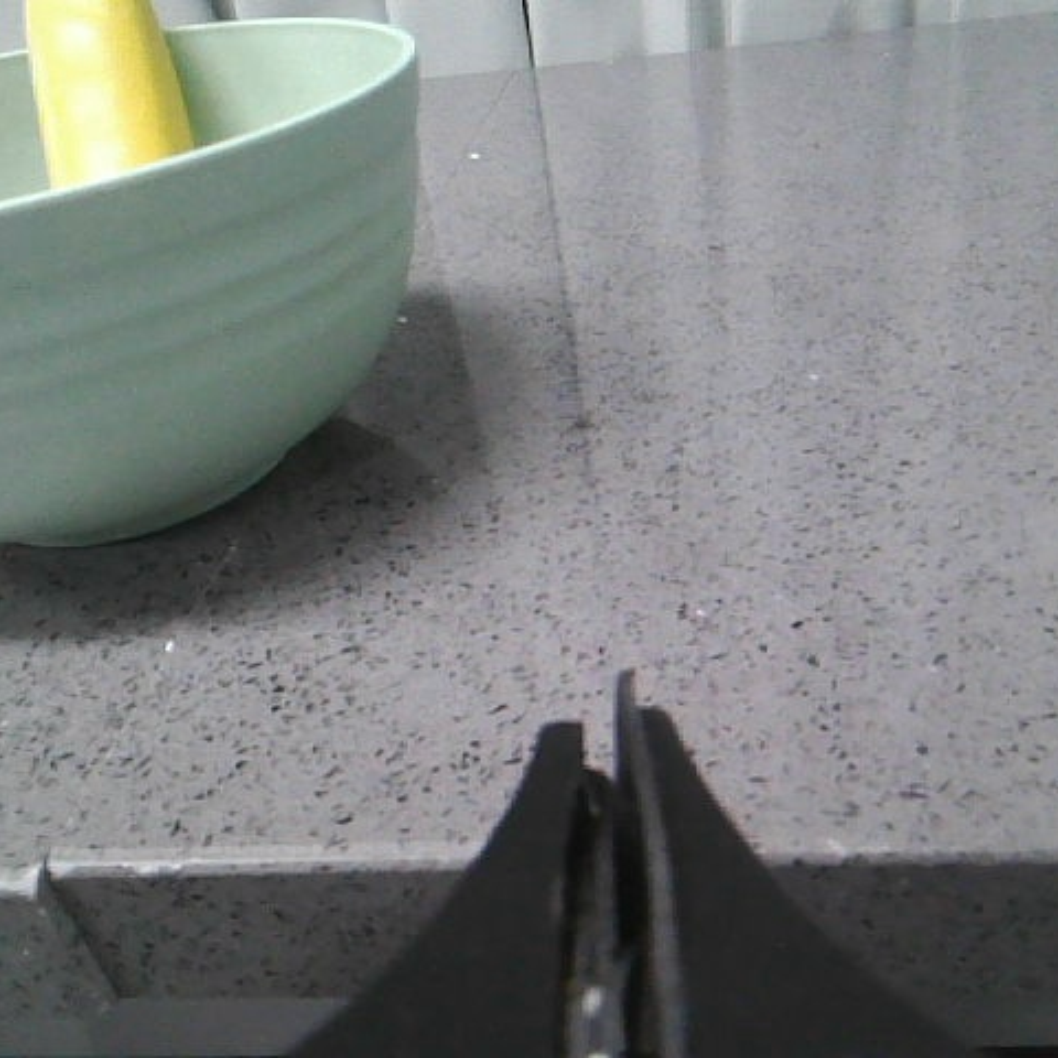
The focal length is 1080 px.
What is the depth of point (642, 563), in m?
0.25
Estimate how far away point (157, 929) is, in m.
0.20
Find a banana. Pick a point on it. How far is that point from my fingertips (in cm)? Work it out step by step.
Where the fingertips would meet: pixel (616, 801), depth ≈ 11.7 cm
Banana: pixel (102, 93), depth ≈ 30.9 cm
Forward = object depth - fingertip depth = 30.9 - 11.7 = 19.2 cm
Right of the fingertips ≈ -14.0 cm
Down from the fingertips ≈ -14.8 cm
Distance = √(forward² + right² + down²) = √(19.2² + (-14.0)² + (-14.8)²) = 28.0 cm
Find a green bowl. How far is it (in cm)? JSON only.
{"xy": [135, 309], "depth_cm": 20.7}
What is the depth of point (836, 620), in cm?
22.3
